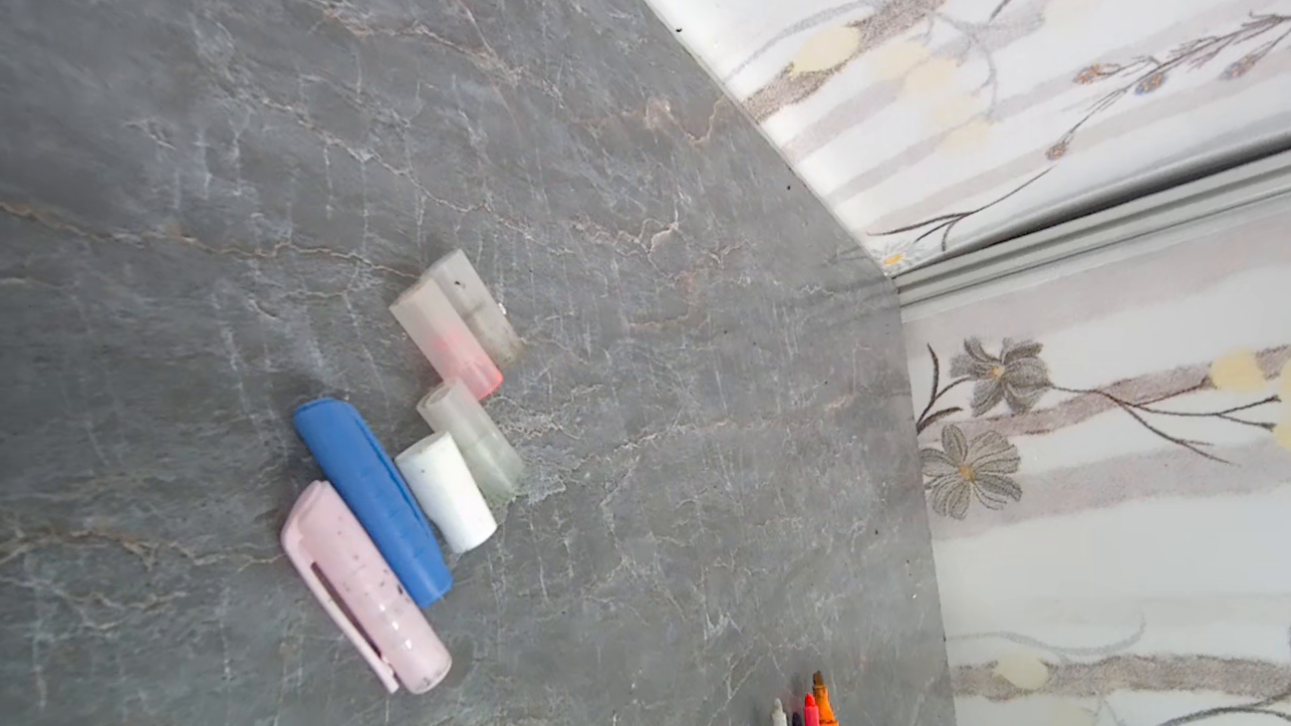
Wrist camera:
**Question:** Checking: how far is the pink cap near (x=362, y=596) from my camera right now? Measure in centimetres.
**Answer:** The camera is 16.4 cm from the pink cap near (x=362, y=596).

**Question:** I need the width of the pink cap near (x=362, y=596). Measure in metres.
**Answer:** Best guess: 0.018 m.

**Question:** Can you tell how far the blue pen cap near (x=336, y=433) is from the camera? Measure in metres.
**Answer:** Roughly 0.166 m.

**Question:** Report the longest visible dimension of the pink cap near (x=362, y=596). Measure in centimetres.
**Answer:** Probably 5.5 cm.

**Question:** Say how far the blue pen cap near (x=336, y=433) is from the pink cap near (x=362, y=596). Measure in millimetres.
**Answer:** Just about 38 mm.

